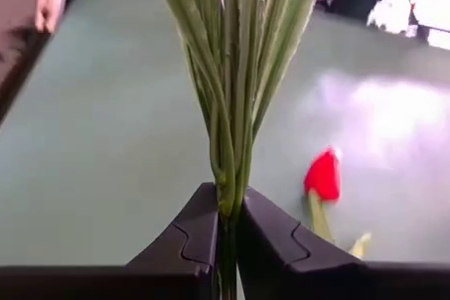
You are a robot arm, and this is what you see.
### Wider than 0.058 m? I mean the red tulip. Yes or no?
No

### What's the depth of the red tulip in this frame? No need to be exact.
0.27 m.

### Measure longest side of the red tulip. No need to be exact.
0.04 m, roughly.

